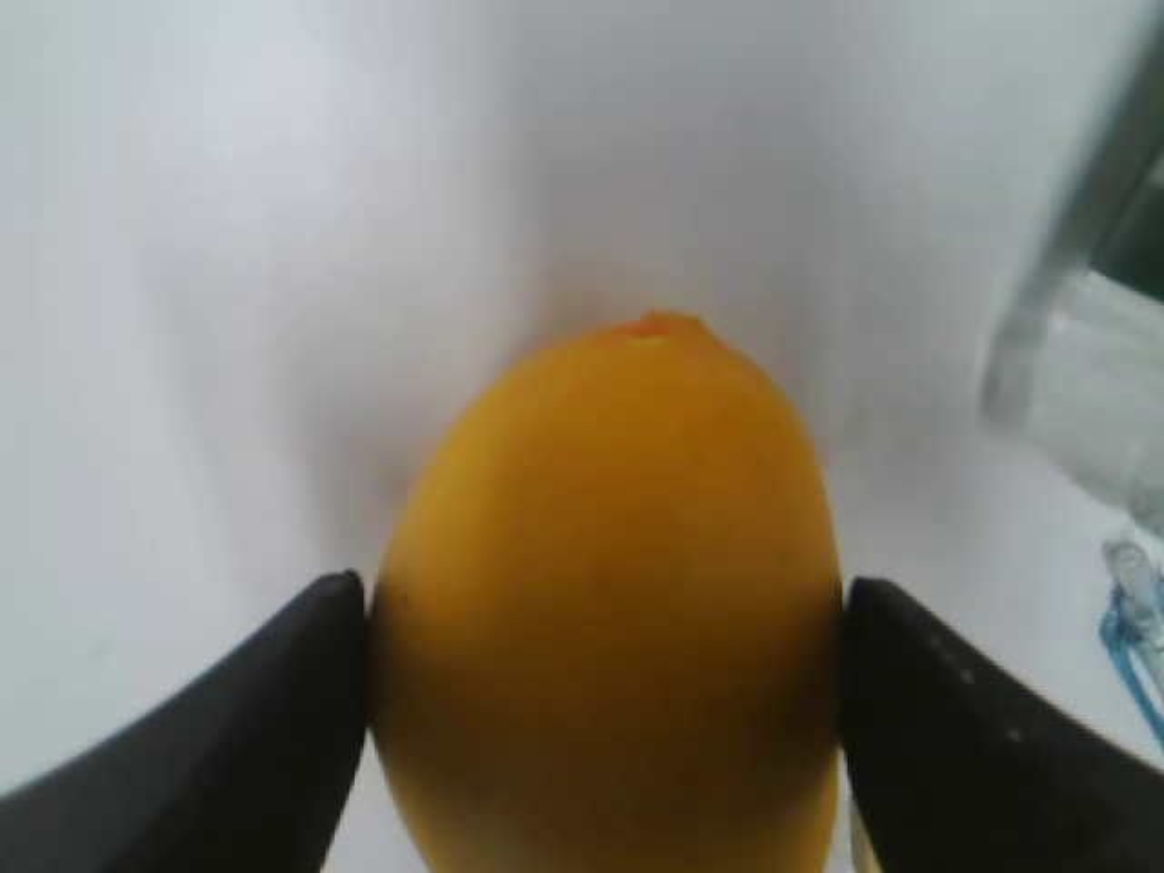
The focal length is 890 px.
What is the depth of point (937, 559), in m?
0.16
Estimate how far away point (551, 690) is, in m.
0.10
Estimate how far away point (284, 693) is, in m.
0.09
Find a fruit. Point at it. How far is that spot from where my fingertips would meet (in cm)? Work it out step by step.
Where the fingertips would meet: at (602, 670), depth ≈ 12.0 cm
Fruit: at (608, 608), depth ≈ 10.0 cm
Forward = object depth - fingertip depth = 10.0 - 12.0 = -2.0 cm
Right of the fingertips ≈ 0.0 cm
Down from the fingertips ≈ -1.3 cm
Distance = √(forward² + right² + down²) = √((-2.0)² + 0.0² + (-1.3)²) = 2.4 cm
